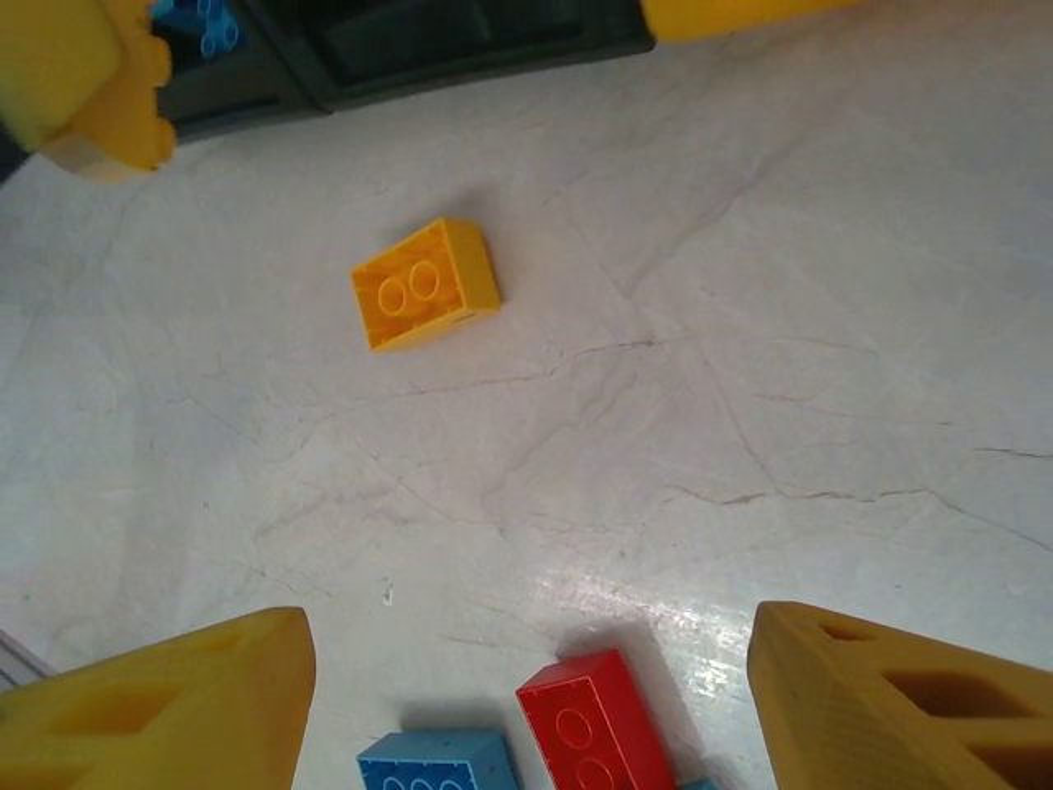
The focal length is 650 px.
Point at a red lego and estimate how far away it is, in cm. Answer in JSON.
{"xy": [583, 703], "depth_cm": 20.2}
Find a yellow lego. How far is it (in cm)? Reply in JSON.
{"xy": [430, 287], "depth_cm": 22.2}
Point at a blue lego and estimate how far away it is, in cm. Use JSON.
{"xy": [466, 757], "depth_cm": 23.1}
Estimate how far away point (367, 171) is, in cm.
25.6
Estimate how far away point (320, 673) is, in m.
0.308
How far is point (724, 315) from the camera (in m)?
0.185
